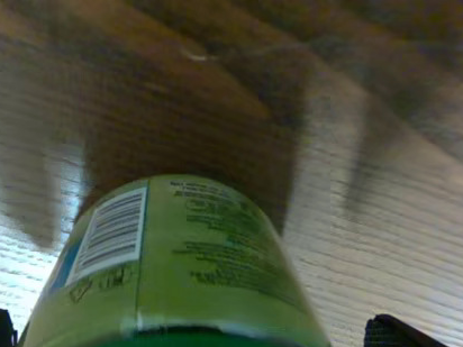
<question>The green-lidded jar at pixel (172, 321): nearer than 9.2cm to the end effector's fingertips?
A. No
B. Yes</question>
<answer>B</answer>
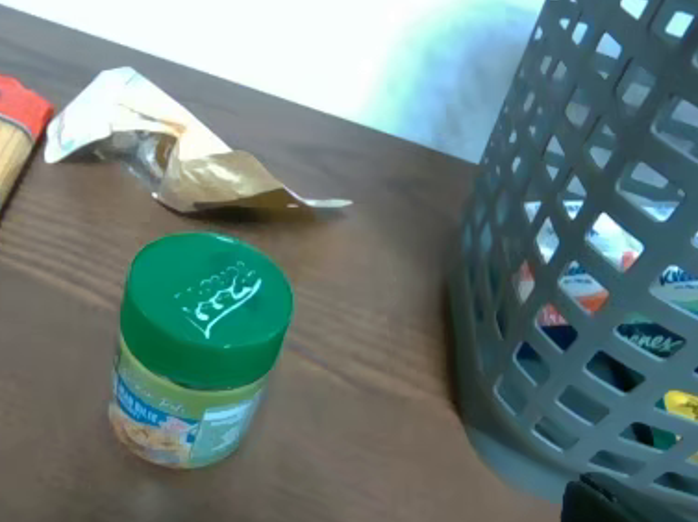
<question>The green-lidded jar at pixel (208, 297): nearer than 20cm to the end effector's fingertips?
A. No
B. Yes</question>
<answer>B</answer>
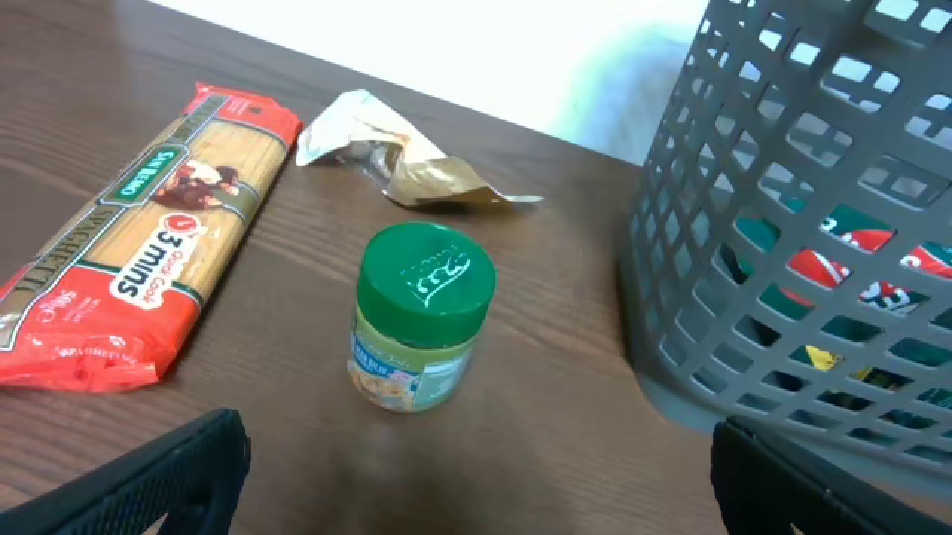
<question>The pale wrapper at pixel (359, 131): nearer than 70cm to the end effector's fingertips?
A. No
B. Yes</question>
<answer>B</answer>
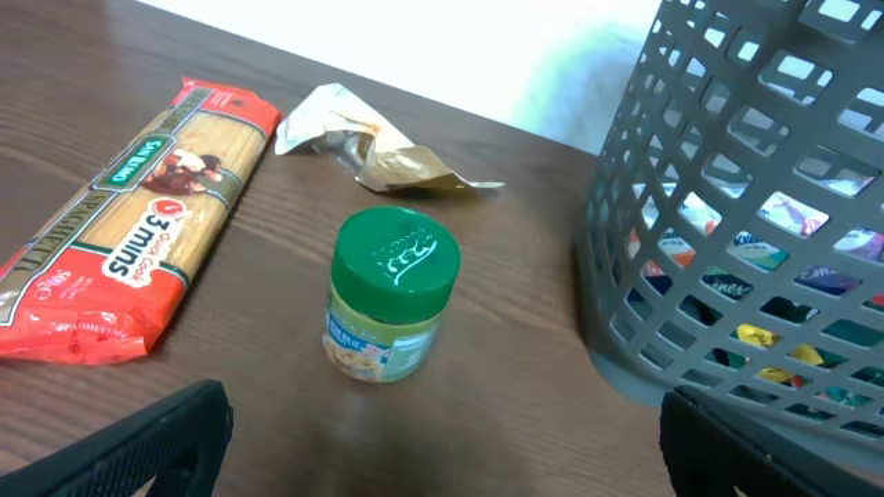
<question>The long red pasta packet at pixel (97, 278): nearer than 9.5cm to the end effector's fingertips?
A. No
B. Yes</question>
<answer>A</answer>
